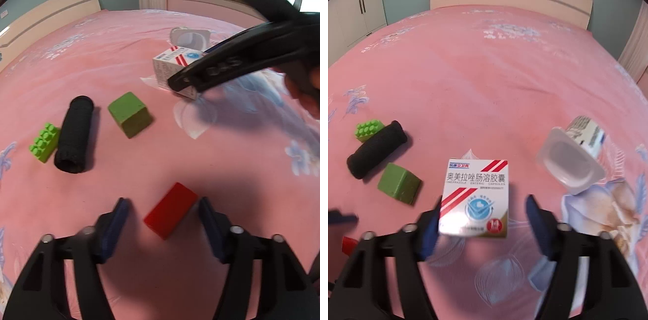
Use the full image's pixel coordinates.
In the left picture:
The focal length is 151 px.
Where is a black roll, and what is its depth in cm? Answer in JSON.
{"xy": [74, 134], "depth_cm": 12.3}
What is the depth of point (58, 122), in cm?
15.5
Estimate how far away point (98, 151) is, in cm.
13.9
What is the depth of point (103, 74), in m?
0.198
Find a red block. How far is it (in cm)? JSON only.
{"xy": [170, 210], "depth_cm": 9.9}
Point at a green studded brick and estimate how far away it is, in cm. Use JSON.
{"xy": [44, 142], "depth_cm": 12.6}
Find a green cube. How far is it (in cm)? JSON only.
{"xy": [130, 117], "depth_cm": 12.6}
